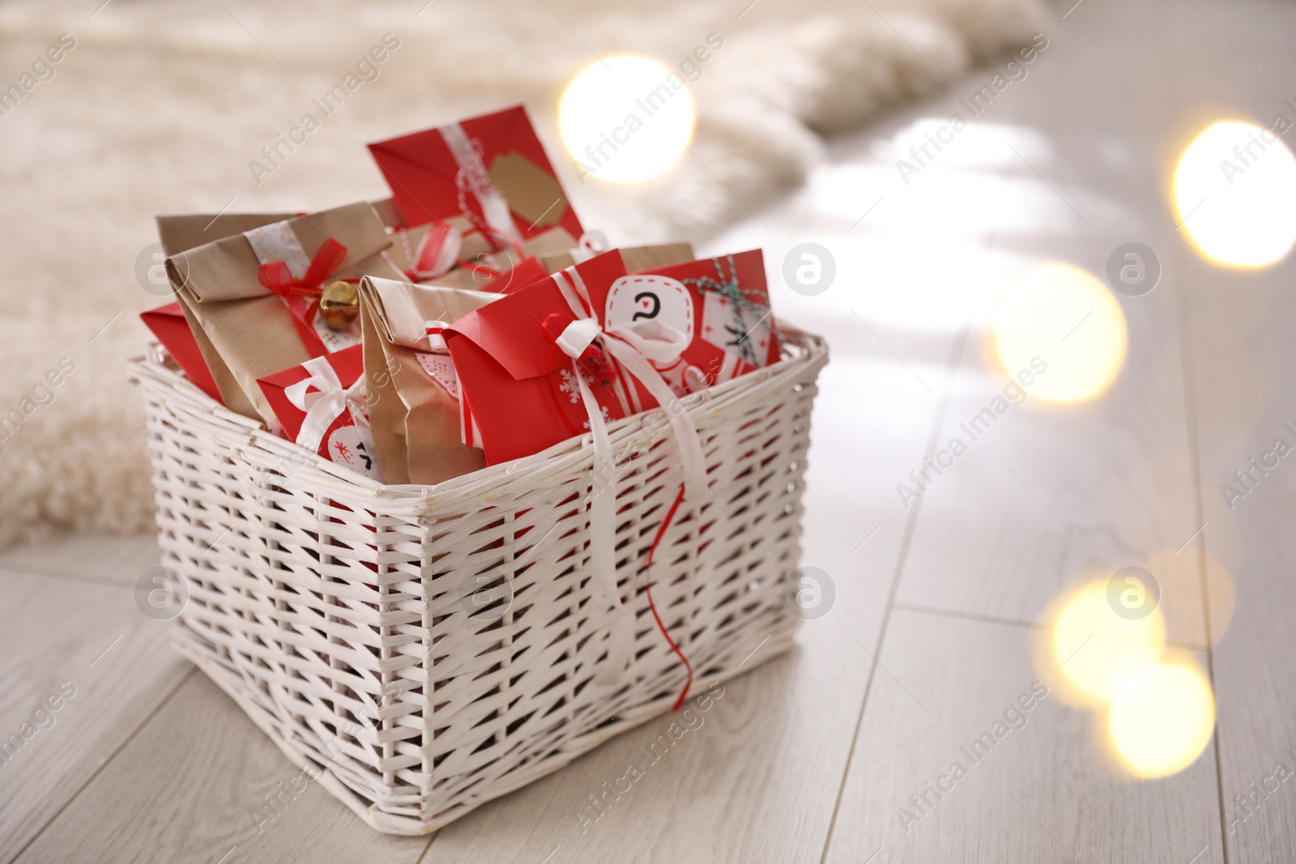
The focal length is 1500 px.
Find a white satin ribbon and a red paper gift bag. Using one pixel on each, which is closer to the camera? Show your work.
White satin ribbon: at (604, 461), depth ≈ 88.0 cm
Red paper gift bag: at (479, 177), depth ≈ 108.3 cm
Compare the depths: 88.0 < 108.3
Closer to the camera: white satin ribbon
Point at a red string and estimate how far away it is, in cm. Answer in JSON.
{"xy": [654, 605], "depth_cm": 99.4}
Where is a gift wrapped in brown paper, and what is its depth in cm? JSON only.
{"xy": [278, 295], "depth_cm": 96.4}
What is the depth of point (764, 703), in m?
1.050
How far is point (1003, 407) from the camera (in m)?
1.410
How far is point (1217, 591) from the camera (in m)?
1.149
